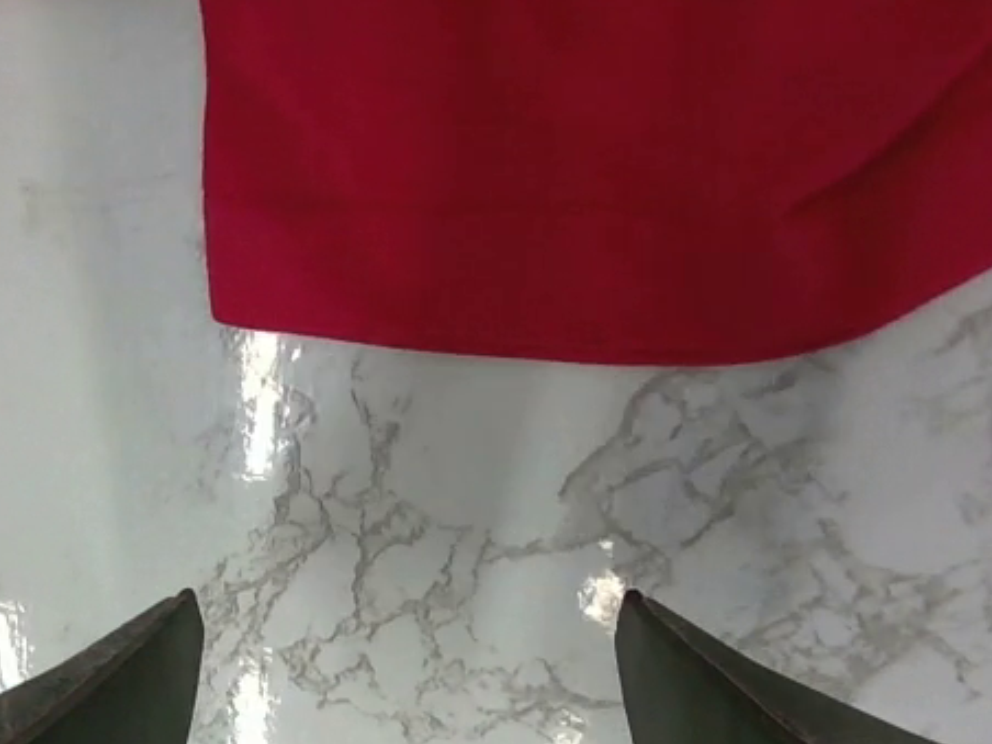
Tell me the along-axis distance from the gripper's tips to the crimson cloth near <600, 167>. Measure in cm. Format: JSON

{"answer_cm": 4}

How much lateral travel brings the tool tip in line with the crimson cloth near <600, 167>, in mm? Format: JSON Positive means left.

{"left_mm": -30}

